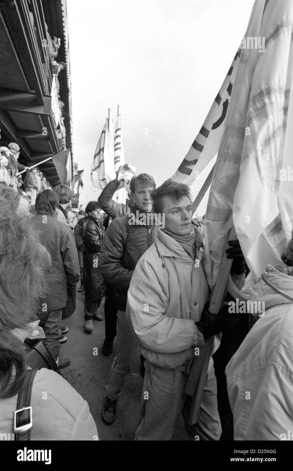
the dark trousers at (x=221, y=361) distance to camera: 4.9ft.
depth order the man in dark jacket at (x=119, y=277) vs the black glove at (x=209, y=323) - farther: The man in dark jacket.
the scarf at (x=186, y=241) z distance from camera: 5.1ft.
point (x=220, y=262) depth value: 4.4ft.
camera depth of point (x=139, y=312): 4.6ft.
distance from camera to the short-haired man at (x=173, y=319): 4.7ft.
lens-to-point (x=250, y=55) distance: 4.2ft.
